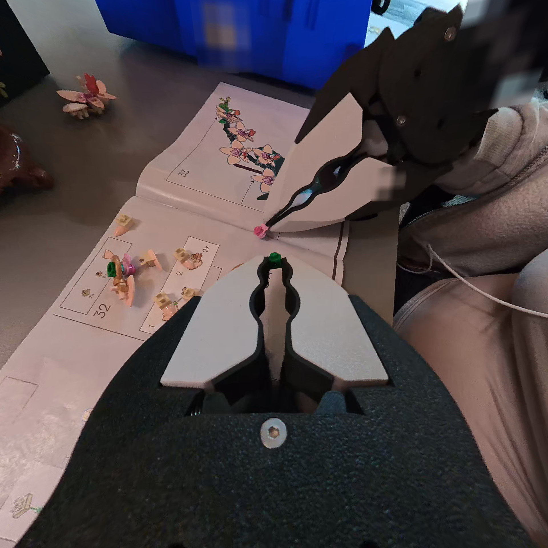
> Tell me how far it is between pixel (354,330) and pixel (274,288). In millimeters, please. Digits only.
94
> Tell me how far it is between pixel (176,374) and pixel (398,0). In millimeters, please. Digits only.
4169
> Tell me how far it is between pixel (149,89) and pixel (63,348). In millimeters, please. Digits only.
267
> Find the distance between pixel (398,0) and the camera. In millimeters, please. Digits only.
2540
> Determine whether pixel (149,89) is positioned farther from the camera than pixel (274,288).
Yep
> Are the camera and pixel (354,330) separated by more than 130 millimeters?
Nope
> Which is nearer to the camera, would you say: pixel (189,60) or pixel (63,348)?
pixel (63,348)
